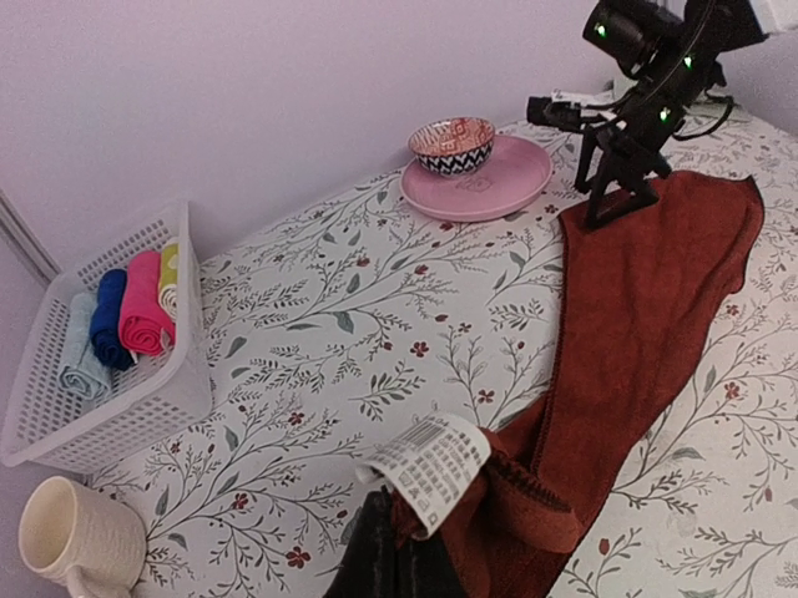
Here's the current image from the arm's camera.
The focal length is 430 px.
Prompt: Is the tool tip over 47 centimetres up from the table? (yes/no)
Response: No

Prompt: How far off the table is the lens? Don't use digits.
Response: Thirty centimetres

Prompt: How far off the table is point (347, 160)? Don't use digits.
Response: Three centimetres

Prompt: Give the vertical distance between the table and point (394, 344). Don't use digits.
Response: Zero centimetres

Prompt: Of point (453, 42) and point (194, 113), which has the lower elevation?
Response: Point (453, 42)

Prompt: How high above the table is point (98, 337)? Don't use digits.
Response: Seven centimetres

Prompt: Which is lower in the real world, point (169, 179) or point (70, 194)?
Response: Point (169, 179)

